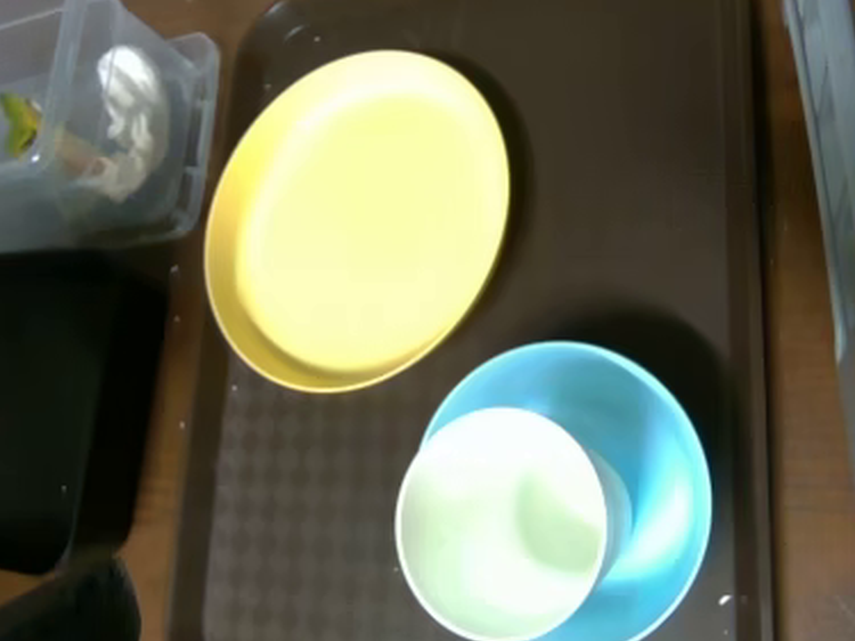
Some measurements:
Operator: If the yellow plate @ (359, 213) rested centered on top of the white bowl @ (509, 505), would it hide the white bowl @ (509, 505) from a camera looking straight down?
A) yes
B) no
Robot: A) yes
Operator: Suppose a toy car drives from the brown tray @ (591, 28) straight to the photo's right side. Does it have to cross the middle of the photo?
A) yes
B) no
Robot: B) no
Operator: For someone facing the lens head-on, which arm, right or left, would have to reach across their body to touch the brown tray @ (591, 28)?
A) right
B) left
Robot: A) right
